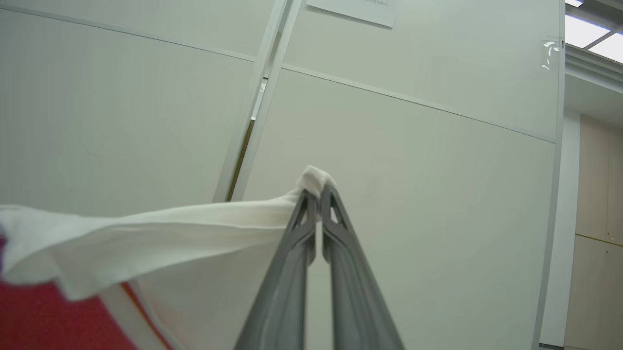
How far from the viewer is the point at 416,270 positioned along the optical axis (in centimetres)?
73.5

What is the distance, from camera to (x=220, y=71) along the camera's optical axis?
0.790m

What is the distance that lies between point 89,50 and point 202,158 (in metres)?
0.541

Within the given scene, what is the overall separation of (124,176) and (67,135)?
0.749 ft

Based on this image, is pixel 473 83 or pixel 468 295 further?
pixel 473 83

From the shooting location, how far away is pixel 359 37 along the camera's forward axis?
84.4 centimetres

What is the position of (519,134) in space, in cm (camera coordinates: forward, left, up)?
(82.1, -72.4, 14.0)

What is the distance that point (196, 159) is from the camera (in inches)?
28.88

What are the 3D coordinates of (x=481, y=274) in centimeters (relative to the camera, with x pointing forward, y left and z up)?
(75.5, -54.0, -31.9)

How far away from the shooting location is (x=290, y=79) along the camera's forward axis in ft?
2.655

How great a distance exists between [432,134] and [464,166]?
152 mm

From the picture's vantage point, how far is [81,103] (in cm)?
73.2

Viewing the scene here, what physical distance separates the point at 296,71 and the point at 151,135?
1.661 feet

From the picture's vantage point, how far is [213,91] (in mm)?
776

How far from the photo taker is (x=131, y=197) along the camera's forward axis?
69.6 cm

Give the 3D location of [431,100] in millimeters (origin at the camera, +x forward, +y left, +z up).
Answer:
(847, -424, 260)

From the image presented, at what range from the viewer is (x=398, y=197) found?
0.775 m

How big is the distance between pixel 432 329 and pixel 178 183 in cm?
86.6

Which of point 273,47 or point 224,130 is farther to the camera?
point 273,47

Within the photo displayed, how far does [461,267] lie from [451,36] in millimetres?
756
